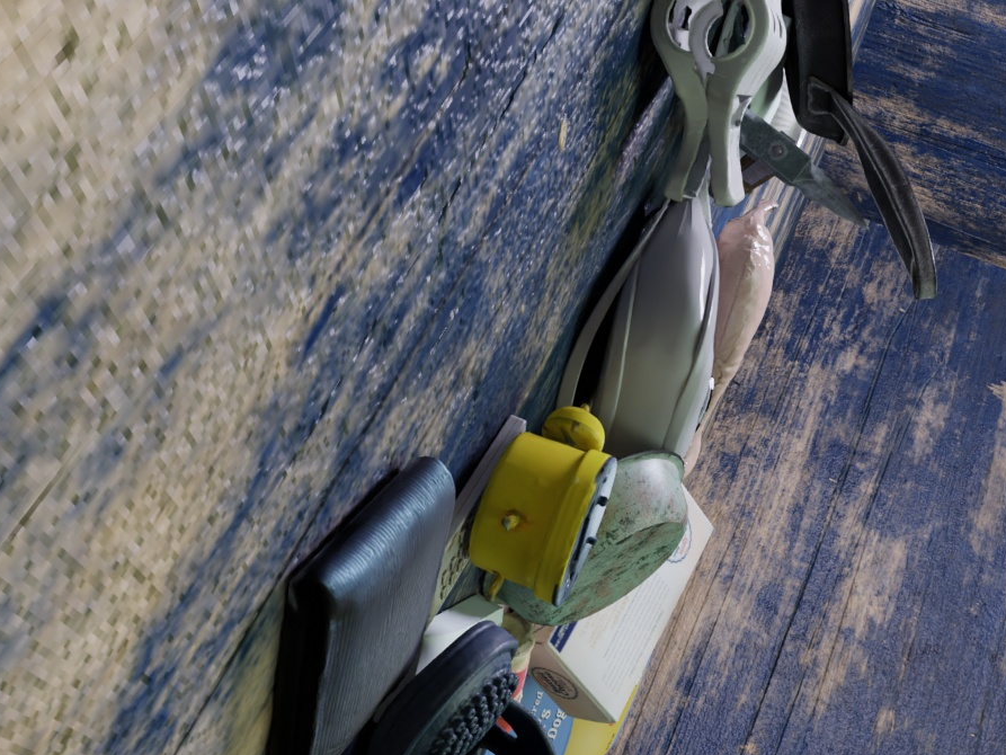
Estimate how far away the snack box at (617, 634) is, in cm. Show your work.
Opposite edges: (685, 488), (574, 717)
Real size ~ 21.0 cm
Apparent size = sqrt((685 - 574)**2 + (717 - 488)**2) = 254 px
Focal length ~ 1030 px
Distance from the camera = focal length * real size / apparent size = 1030 * 21.0 / 254 = 85.2 cm
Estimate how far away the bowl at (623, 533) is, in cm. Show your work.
Opposite edges: (680, 458), (526, 621)
Real size ~ 14.5 cm
Apparent size = sqrt((680 - 526)**2 + (621 - 458)**2) = 224 px
Distance from the camera = focal length * real size / apparent size = 1030 * 14.5 / 224 = 66.7 cm
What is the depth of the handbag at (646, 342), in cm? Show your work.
Opposite edges: (709, 201), (610, 451)
Real size ~ 19.6 cm
Apparent size = sqrt((709 - 610)**2 + (451 - 201)**2) = 269 px
Distance from the camera = focal length * real size / apparent size = 1030 * 19.6 / 269 = 75.0 cm
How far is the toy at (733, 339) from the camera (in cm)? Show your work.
Opposite edges: (729, 220), (690, 472)
Real size ~ 23.4 cm
Apparent size = sqrt((729 - 690)**2 + (472 - 220)**2) = 255 px
Distance from the camera = focal length * real size / apparent size = 1030 * 23.4 / 255 = 94.5 cm
